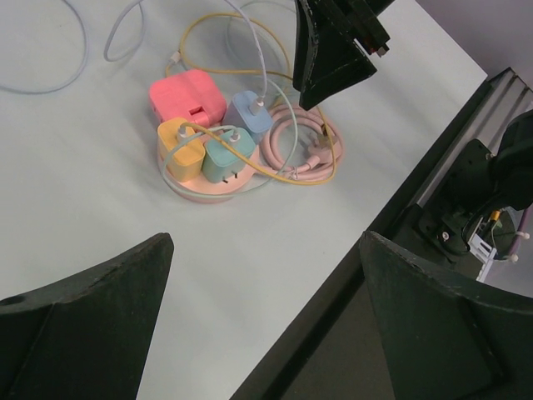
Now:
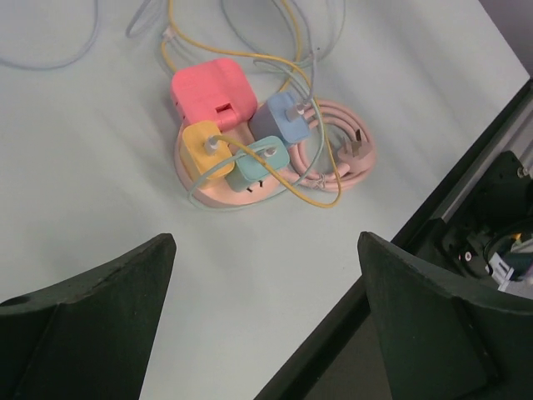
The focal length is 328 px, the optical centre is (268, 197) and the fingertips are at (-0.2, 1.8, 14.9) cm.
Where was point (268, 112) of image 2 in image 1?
[234, 109]
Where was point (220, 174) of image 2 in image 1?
[192, 161]
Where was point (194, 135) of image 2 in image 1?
[167, 129]
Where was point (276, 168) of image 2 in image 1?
[244, 154]
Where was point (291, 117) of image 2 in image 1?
[254, 111]
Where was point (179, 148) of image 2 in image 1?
[159, 147]
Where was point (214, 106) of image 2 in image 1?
[187, 109]
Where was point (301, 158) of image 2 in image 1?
[273, 154]
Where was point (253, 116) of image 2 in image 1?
[224, 116]
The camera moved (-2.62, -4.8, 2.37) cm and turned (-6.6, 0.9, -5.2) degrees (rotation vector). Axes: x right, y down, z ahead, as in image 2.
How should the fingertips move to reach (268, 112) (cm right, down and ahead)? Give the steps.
Same point in image 1: (234, 109)
Lens distortion: small
Corrected for the turn = (234, 109) rotated by (6.6, -0.9, 5.2) degrees = (238, 64)
Disparity in y = 64 - 112 = -48 px
Pixels from centre = 64 - 197 = -133 px
Depth = (focal length * move down - pixels from centre * move ahead) / disparity = (328 * (-4.8) - (-133) * 2.37) / (-48) = (-1574.4 - (-315.21)) / (-48) = -1259.19 / (-48) = 26.2 cm
Right of the camera = (x - centre x) * depth / focal length = (268 - 268) * 26.2 / 328 = 0.0 cm
Down from the camera = (y - centre y) * depth / focal length = (112 - 197) * 26.2 / 328 = -6.8 cm
From the fingertips = (right, down, depth) - fingertips = (0.0, -6.8, 26.2) - (-0.2, 1.8, 14.9) = (0.2, -8.6, 11.3) cm
Between the fingers? no
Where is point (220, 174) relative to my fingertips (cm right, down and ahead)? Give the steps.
Same point in image 1: (192, 161)
Lens distortion: small
Corrected for the turn = (192, 161) rotated by (6.6, -0.9, 5.2) degrees = (190, 115)
Disparity in y = 115 - 174 = -59 px
Pixels from centre = 115 - 197 = -82 px
Depth = (focal length * move down - pixels from centre * move ahead) / disparity = (328 * (-4.8) - (-82) * 2.37) / (-59) = (-1574.4 - (-194.34)) / (-59) = -1380.06 / (-59) = 23.4 cm
Right of the camera = (x - centre x) * depth / focal length = (220 - 268) * 23.4 / 328 = -3.4 cm
Down from the camera = (y - centre y) * depth / focal length = (174 - 197) * 23.4 / 328 = -1.6 cm
From the fingertips = (right, down, depth) - fingertips = (-3.4, -1.6, 23.4) - (-0.2, 1.8, 14.9) = (-3.2, -3.4, 8.5) cm
Between the fingers? no
